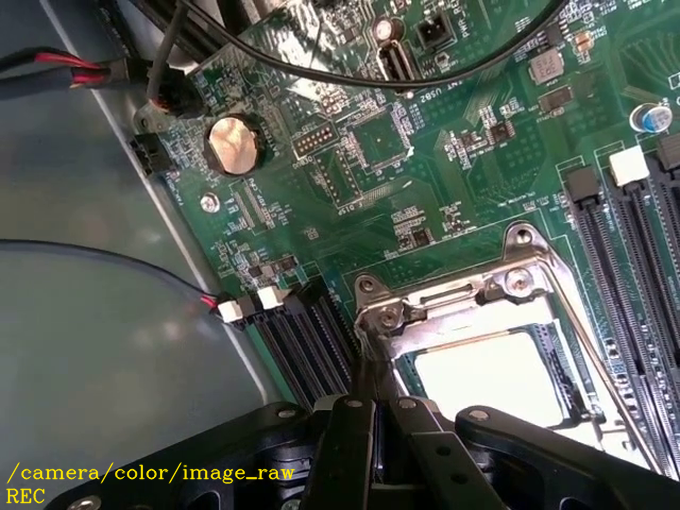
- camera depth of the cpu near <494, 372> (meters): 0.145
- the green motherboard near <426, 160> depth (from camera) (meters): 0.135
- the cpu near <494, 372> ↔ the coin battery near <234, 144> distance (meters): 0.122
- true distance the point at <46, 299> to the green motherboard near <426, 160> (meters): 0.124
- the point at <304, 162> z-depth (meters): 0.150
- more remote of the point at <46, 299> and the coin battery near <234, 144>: coin battery near <234, 144>
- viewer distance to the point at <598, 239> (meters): 0.124
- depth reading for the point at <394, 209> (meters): 0.145
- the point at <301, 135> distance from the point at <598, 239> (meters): 0.101
